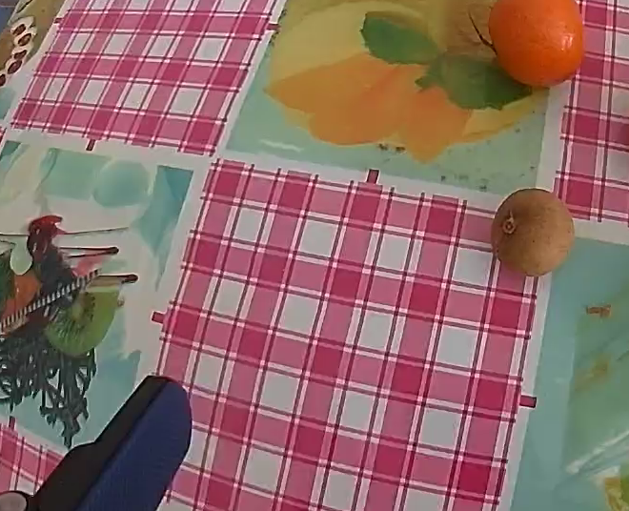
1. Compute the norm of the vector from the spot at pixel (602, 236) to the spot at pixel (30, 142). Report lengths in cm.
24.4 cm
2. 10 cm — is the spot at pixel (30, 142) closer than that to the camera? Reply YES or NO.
NO
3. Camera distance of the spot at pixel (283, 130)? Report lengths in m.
0.214 m
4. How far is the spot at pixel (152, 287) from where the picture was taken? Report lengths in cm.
21.1 cm
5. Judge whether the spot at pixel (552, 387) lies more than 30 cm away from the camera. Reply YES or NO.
NO
